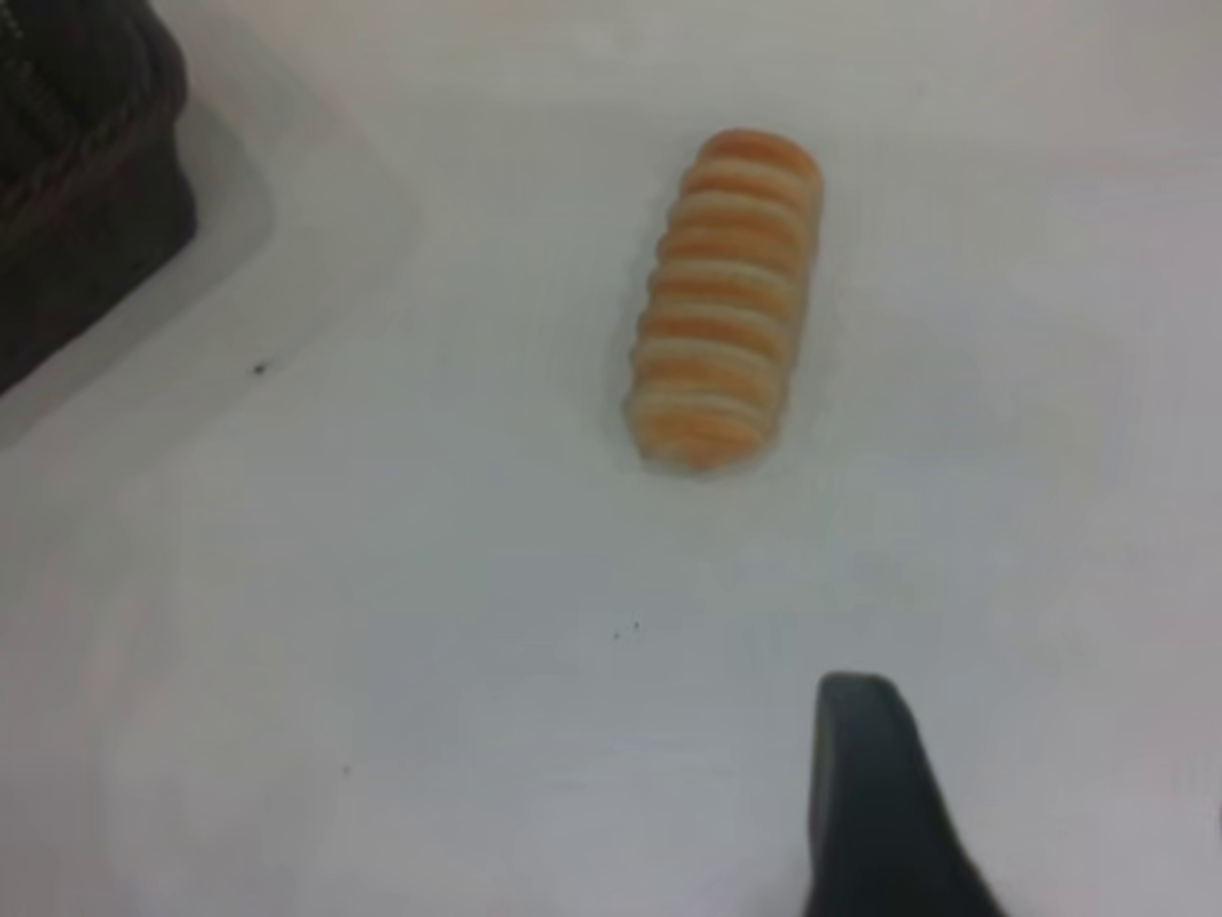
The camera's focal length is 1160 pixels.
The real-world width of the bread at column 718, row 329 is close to 6.2 cm.
